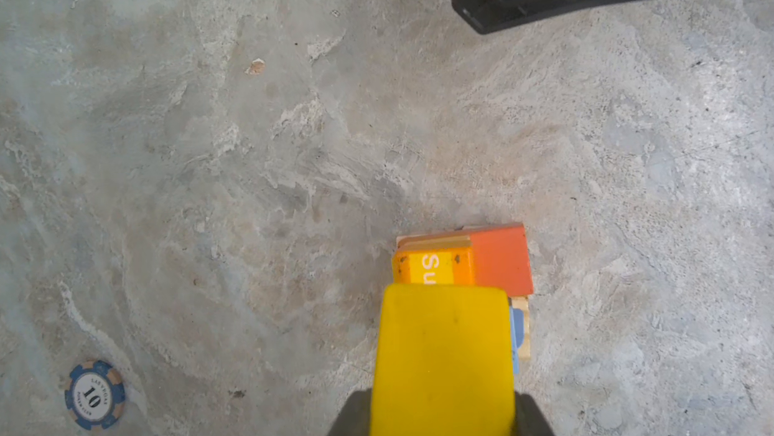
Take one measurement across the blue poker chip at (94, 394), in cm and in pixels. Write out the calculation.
Actual size ≈ 3.8 cm
Edge pixels: (92, 361), (97, 427)
Size in pixels = √((97 - 92)² + (427 - 361)²) = 66 px
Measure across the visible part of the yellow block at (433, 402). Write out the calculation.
Actual size ≈ 2.9 cm
Edge pixels: (371, 400), (513, 405)
Size in pixels = √((513 - 371)² + (405 - 400)²) = 142 px
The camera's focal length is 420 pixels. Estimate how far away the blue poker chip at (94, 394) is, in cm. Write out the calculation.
Depth = focal length × actual size / size in pixels = 420 × 3.8 / 66 = 24.2 cm
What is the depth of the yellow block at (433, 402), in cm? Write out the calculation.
Depth = focal length × actual size / size in pixels = 420 × 2.9 / 142 = 8.6 cm
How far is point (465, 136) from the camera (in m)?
0.224
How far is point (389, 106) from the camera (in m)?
0.230
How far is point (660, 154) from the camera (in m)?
0.209
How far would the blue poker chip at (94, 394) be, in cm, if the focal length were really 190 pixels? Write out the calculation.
Depth = focal length × actual size / size in pixels = 190 × 3.8 / 66 = 10.9 cm
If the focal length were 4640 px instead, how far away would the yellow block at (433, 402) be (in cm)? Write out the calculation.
Depth = focal length × actual size / size in pixels = 4640 × 2.9 / 142 = 94.8 cm
